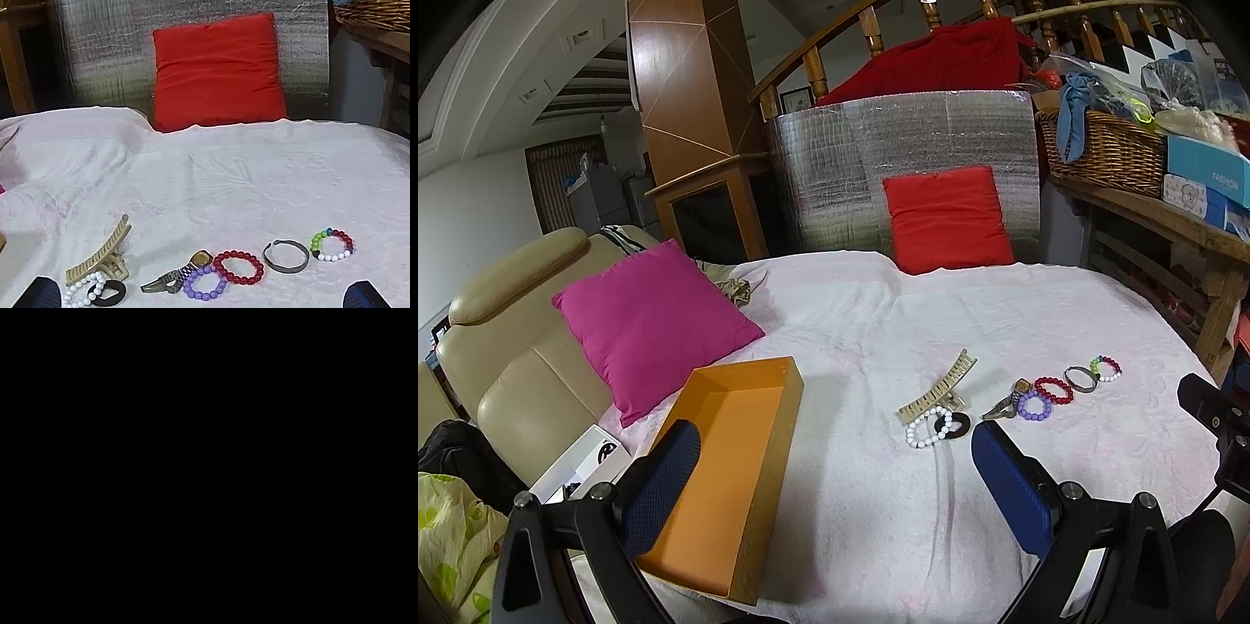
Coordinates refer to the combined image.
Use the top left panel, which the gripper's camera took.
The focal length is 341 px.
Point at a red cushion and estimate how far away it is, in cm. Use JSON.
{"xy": [219, 75], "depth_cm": 100.5}
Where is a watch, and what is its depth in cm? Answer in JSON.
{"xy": [175, 278], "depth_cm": 42.2}
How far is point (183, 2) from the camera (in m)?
1.060
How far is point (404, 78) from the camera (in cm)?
101.9
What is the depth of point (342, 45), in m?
1.086
